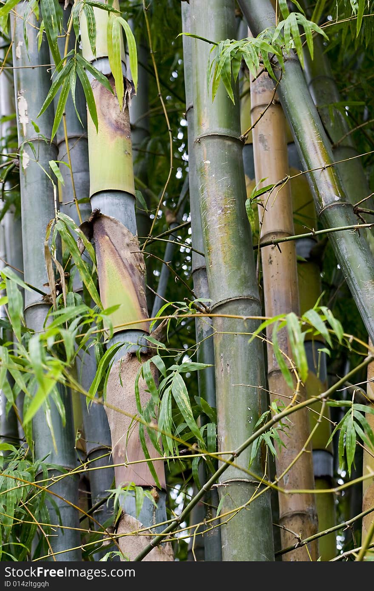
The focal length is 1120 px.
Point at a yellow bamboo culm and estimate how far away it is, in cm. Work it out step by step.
Pixel: (282, 303)
Edges: (264, 76), (300, 558)
Apparent size = sqrt((300 - 264)^2 + (558 - 76)^2) = 483 px
True size ≈ 125.0 cm
Distance = focal length * true size / apparent size = 1120 * 125.0 / 483 = 289.9 cm
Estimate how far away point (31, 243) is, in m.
2.782
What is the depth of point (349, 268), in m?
2.378
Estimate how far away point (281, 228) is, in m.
2.892
